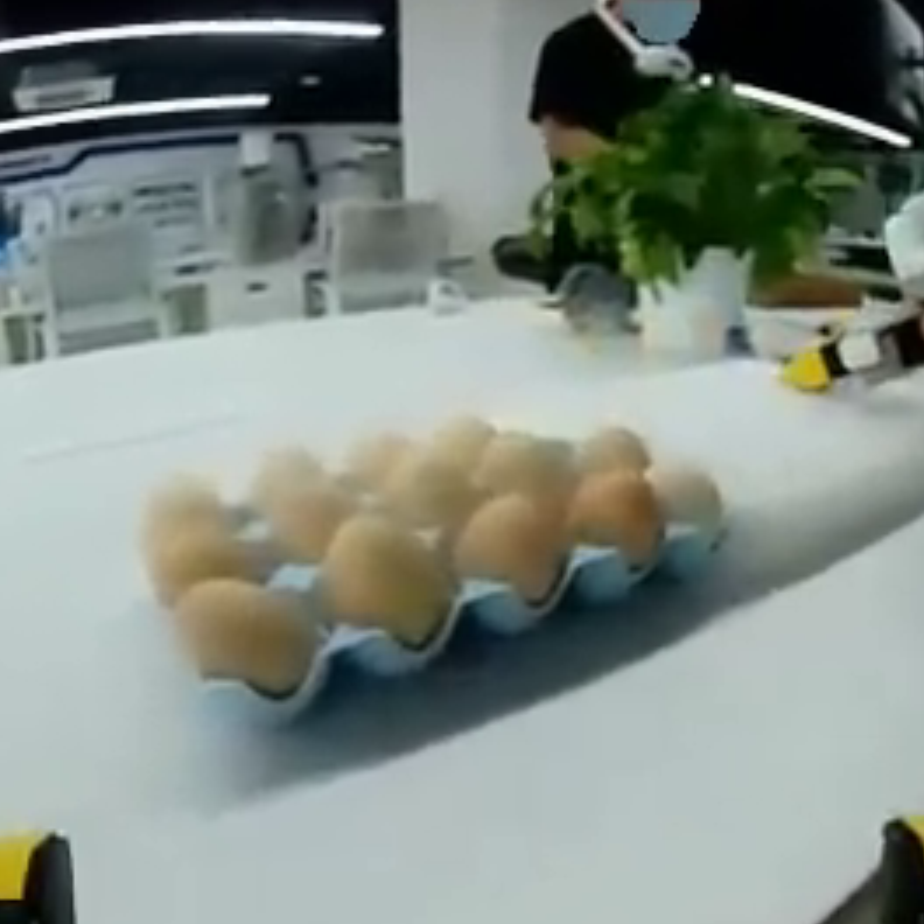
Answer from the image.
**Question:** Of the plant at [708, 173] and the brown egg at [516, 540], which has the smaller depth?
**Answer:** brown egg

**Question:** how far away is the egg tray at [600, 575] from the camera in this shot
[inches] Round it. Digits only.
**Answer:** 11

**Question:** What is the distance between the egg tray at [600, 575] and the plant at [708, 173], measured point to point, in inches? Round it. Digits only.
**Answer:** 25

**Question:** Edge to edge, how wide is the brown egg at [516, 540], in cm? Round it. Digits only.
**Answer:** 4

